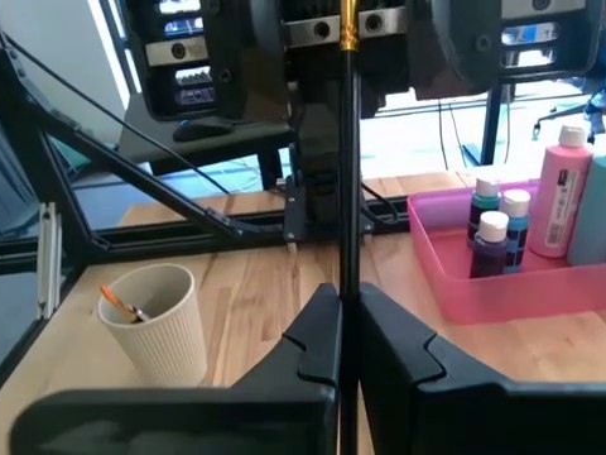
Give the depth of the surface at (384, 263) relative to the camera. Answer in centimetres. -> Its depth is about 53 cm.
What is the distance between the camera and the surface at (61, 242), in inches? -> It's 22 in away.
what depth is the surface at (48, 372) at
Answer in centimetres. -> Roughly 44 cm from the viewpoint.
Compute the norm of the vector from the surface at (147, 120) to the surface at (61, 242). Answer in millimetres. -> roughly 484 mm
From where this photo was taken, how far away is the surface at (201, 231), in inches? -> Maybe 24 in.
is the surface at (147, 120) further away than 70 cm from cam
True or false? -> True
